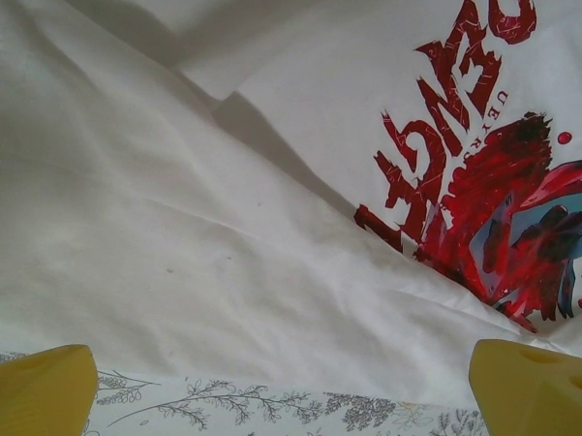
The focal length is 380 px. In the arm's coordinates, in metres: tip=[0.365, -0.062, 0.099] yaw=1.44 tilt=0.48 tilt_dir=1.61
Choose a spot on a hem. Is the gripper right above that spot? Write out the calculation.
Hem: pixel (282, 377)
Where the gripper would land: (192, 240)
Offset right in the image ≈ 0.043 m
Offset up in the image ≈ -0.097 m
Image right, in the arm's axes = (cos(yaw), sin(yaw)) = (cos(1.44), sin(1.44)) = (0.130, 0.991)
Image up, in the arm's axes = (-sin(yaw), cos(yaw)) = (-0.991, 0.130)
Move = offset right × image right + offset up × image up = 0.043 × (0.130, 0.991) + (-0.097) × (-0.991, 0.130) = (0.102, 0.030) m
Target = tip + move = (0.365, -0.062) + (0.102, 0.030) = (0.467, -0.032) m
Distance to move = √(0.102² + 0.030²) = 0.106 m
Lined up (within 0.02 m)? 0.106 ≥ 0.02, so no
